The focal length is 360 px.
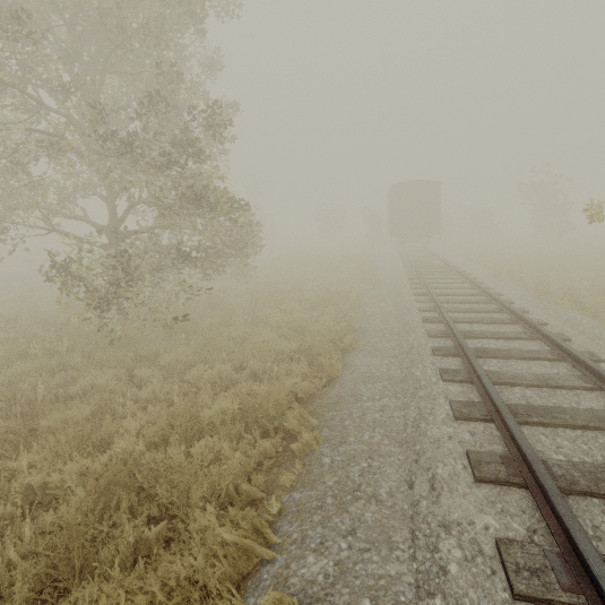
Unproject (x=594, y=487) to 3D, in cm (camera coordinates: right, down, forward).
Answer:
(243, 154, 307)

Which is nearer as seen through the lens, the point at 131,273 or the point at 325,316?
the point at 131,273

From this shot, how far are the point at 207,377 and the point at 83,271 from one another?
4.00 meters

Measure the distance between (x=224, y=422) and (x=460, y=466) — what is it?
3.38 metres

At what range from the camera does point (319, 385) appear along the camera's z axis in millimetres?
6326

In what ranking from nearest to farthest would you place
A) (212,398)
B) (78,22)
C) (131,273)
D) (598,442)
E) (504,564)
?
(504,564) < (598,442) < (212,398) < (131,273) < (78,22)

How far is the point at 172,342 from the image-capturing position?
27.6 ft

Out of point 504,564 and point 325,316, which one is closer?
point 504,564

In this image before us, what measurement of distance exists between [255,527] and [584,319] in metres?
8.96

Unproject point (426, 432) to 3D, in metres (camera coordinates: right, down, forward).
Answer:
(1.40, 1.46, 4.12)

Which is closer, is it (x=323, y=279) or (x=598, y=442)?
(x=598, y=442)

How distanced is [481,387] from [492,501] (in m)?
2.05

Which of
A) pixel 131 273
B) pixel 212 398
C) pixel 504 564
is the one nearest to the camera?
pixel 504 564

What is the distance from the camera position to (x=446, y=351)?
247 inches

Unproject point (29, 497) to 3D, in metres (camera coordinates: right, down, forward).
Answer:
(-3.14, 2.23, 4.25)

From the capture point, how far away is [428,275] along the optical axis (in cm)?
1488

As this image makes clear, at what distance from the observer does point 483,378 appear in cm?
478

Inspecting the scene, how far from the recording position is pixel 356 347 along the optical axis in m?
7.38

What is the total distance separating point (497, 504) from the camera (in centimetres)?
301

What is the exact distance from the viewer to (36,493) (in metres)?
4.13

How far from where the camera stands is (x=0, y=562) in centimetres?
320

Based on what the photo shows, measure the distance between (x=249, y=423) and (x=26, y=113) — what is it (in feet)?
32.1
